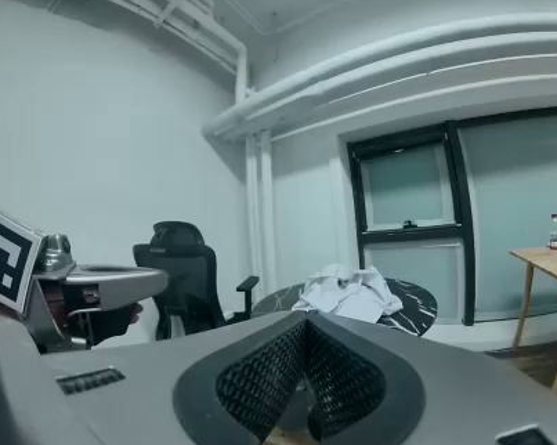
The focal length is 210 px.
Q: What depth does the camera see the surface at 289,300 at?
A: 0.98 meters.
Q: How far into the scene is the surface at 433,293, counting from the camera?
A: 1.45 meters.
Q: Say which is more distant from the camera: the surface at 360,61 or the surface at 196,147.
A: The surface at 196,147.
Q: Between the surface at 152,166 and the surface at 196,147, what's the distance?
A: 0.47 meters.
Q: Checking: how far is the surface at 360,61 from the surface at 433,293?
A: 1.84 meters.
